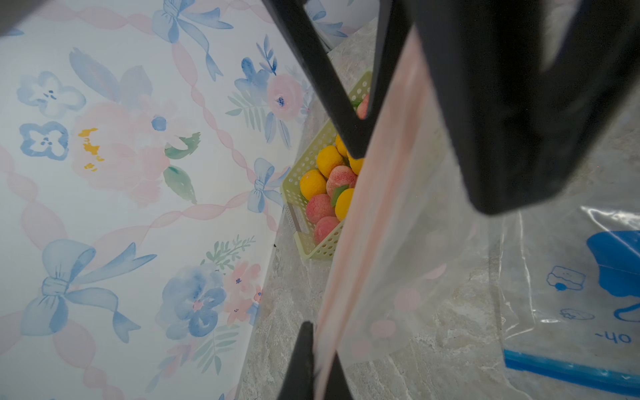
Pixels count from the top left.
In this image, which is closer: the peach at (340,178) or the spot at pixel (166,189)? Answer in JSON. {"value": "peach at (340,178)"}
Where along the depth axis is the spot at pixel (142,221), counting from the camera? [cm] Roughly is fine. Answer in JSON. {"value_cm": 45}
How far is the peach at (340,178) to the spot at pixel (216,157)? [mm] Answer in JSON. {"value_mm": 324}
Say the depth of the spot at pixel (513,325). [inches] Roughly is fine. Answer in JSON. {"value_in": 9}
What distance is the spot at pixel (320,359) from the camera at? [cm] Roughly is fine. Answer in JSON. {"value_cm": 7}
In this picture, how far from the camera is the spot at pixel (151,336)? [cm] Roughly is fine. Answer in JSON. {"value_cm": 45}
